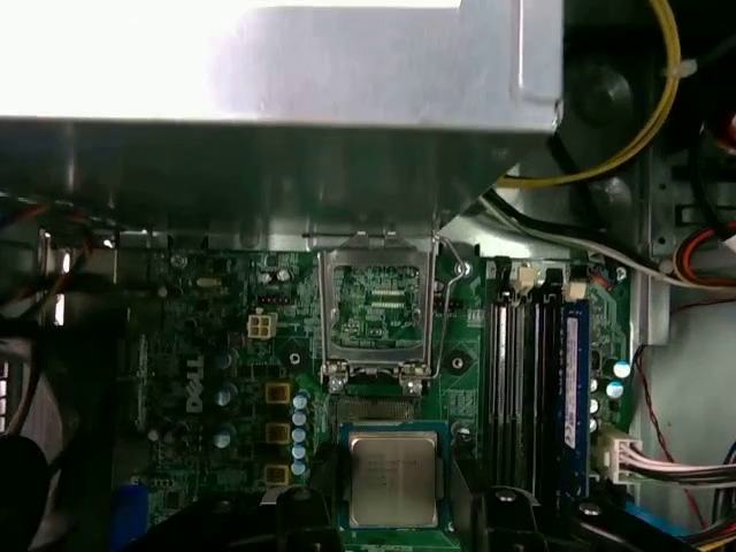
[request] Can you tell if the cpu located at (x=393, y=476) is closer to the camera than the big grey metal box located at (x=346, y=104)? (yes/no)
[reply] no
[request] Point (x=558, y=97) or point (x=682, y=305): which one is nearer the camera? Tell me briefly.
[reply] point (x=558, y=97)
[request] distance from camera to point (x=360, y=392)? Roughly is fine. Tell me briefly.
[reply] 21 cm or so.
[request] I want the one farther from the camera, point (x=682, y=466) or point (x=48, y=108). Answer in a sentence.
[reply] Point (x=682, y=466), it's more distant.
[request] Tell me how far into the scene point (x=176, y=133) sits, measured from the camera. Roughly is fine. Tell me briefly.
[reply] Depth: 8 cm.
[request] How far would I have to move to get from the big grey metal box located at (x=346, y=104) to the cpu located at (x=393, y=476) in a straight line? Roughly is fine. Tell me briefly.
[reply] approx 12 cm
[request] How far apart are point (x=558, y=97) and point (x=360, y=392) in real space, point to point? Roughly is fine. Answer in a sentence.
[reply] It comes to 16 cm.
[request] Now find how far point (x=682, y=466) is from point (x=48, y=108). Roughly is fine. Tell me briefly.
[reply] 22 cm or so.
